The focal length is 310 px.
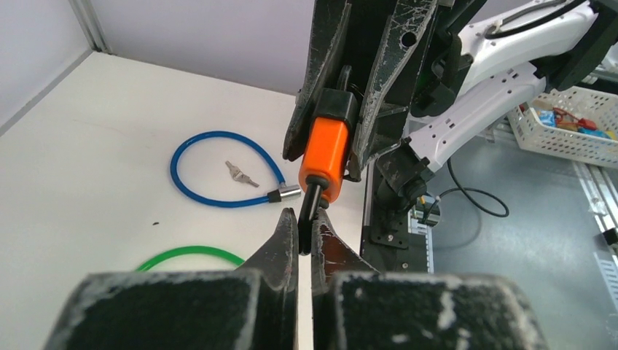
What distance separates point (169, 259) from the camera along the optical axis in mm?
496

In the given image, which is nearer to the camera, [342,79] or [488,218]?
[342,79]

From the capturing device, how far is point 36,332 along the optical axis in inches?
16.48

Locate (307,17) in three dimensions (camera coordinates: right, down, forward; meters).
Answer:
(-0.006, -0.348, 0.682)

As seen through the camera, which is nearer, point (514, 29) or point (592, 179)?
point (514, 29)

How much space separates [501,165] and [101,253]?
0.82 metres

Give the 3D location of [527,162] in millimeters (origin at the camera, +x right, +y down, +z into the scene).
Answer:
(518, -32, 743)

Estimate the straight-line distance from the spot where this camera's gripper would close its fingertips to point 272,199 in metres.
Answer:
0.43

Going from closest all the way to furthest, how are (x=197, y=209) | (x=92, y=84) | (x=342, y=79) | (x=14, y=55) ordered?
(x=342, y=79)
(x=197, y=209)
(x=14, y=55)
(x=92, y=84)

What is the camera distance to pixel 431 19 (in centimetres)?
16.7

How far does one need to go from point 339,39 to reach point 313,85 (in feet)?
0.11

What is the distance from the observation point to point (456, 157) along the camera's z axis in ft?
2.37

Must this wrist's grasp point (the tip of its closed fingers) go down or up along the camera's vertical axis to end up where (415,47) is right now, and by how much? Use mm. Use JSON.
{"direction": "up", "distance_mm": 85}

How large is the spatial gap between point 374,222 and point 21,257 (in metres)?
0.57

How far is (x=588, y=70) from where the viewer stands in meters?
0.40

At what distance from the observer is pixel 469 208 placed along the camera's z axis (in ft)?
2.10

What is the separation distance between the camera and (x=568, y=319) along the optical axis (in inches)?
20.73

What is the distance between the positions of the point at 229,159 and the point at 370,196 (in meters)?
0.29

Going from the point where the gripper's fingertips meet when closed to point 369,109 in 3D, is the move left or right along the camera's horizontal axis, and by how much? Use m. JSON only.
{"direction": "right", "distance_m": 0.030}

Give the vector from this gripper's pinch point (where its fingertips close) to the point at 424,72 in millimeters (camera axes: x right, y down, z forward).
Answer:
(105, -112, 135)

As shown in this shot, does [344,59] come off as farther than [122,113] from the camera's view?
No

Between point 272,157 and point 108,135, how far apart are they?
1.087ft

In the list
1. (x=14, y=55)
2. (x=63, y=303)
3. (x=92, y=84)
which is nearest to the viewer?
(x=63, y=303)

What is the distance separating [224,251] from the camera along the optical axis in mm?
512

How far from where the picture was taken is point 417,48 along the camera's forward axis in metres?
0.17

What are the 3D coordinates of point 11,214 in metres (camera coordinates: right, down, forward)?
(-0.489, 0.061, 0.508)

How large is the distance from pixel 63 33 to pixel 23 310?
0.61 m
